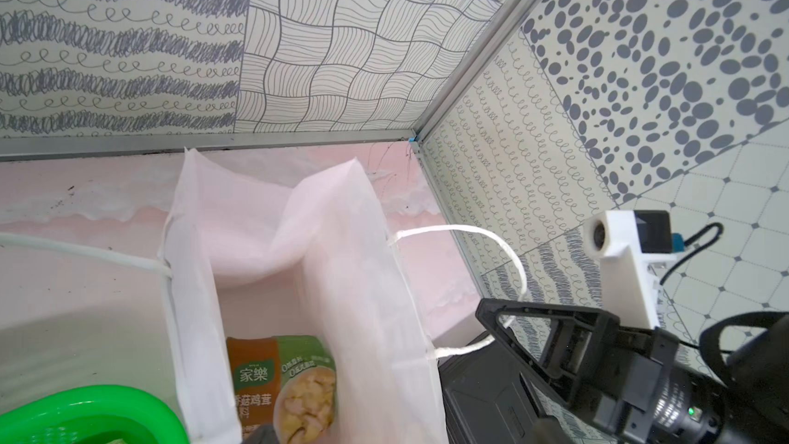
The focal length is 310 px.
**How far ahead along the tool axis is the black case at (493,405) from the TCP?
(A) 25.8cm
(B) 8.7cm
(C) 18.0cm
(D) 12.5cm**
(A)

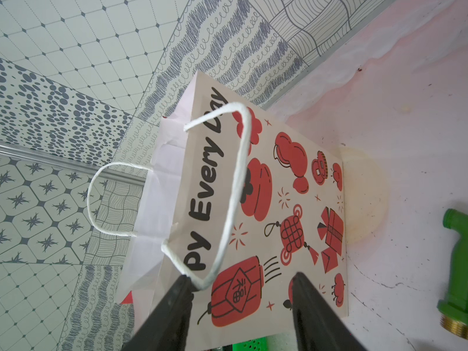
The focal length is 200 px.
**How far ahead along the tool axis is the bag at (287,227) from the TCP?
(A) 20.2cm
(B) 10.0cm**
(B)

